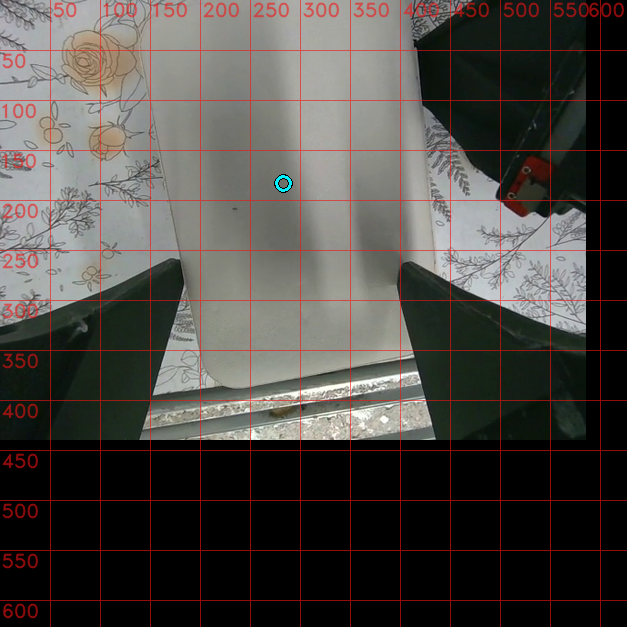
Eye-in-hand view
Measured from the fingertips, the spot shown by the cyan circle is 1.4 inches away.
